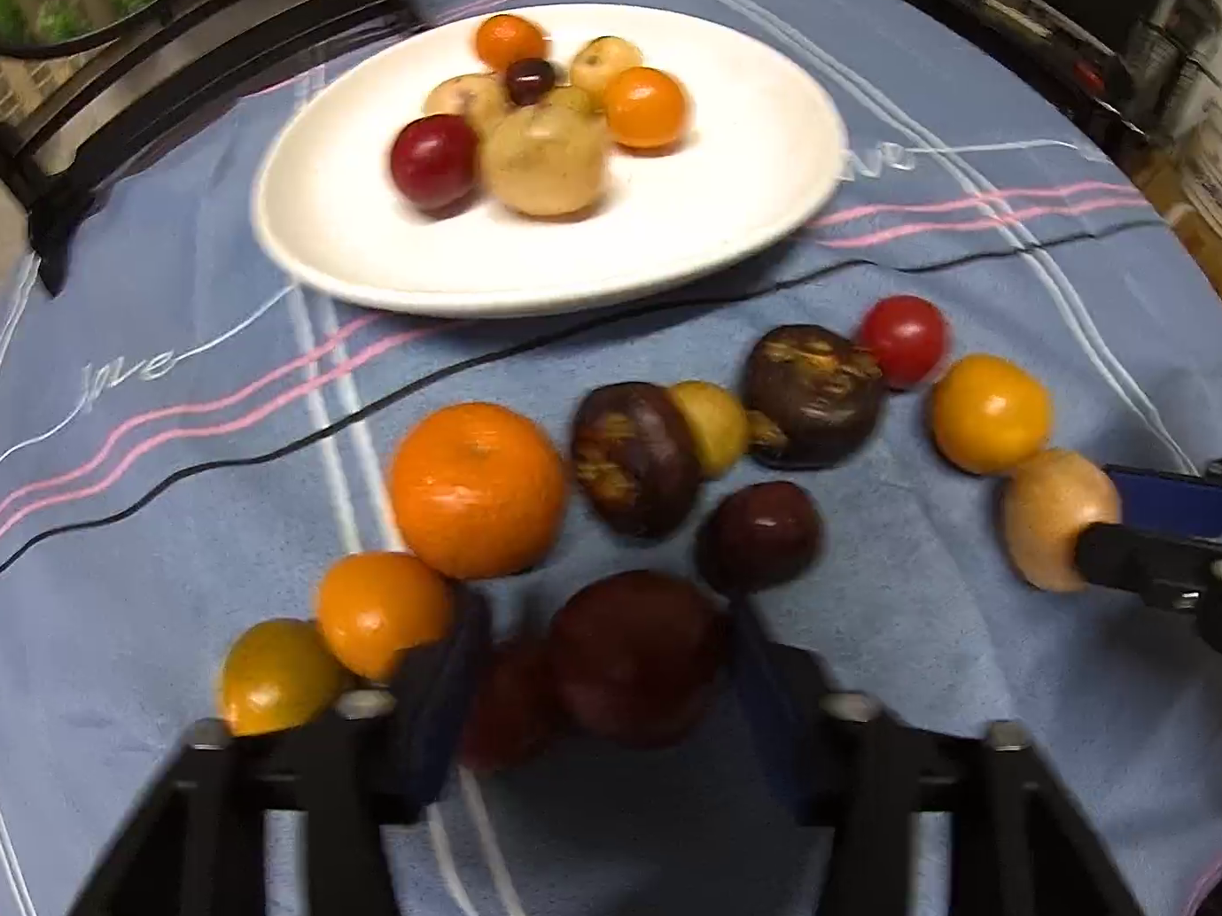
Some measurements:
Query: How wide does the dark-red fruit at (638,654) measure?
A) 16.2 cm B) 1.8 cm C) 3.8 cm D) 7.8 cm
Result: C) 3.8 cm
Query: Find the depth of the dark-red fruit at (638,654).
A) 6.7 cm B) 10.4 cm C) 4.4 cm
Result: B) 10.4 cm
